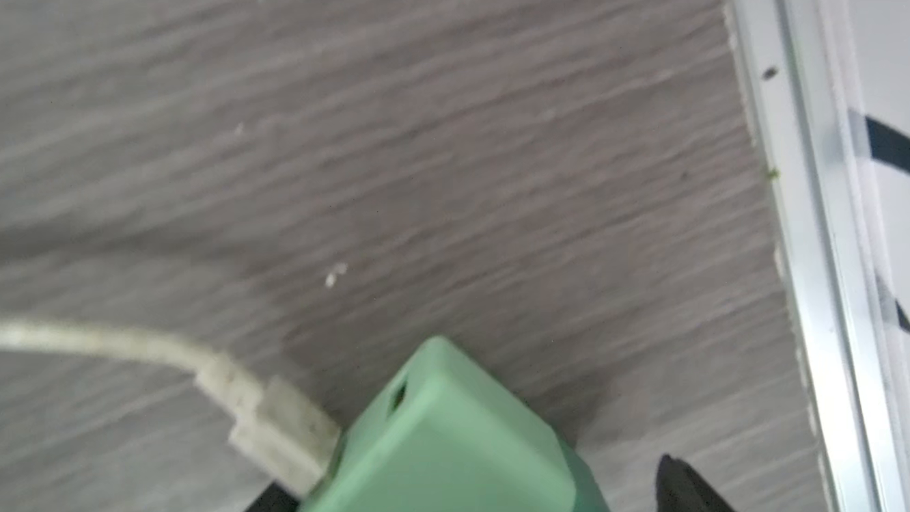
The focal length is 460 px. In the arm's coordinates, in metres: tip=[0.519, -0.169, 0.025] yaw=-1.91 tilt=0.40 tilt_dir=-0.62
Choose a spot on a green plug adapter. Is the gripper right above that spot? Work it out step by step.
Green plug adapter: pixel (445, 489)
Spot straight below the gripper: (497, 482)
Offset right in the image ≈ -0.011 m
Offset up in the image ≈ 0.011 m
Image right, in the arm's axes = (cos(yaw), sin(yaw)) = (cos(-1.91), sin(-1.91)) = (-0.333, -0.943)
Image up, in the arm's axes = (-sin(yaw), cos(yaw)) = (0.943, -0.333)
Move = offset right × image right + offset up × image up = -0.011 × (-0.333, -0.943) + 0.011 × (0.943, -0.333) = (0.014, 0.007) m
Goal = tip + move = (0.519, -0.169) + (0.014, 0.007) = (0.533, -0.162) m
Distance to move = √(0.014² + 0.007²) = 0.016 m
Lined up (within 0.02 m)? 0.016 < 0.02, so yes
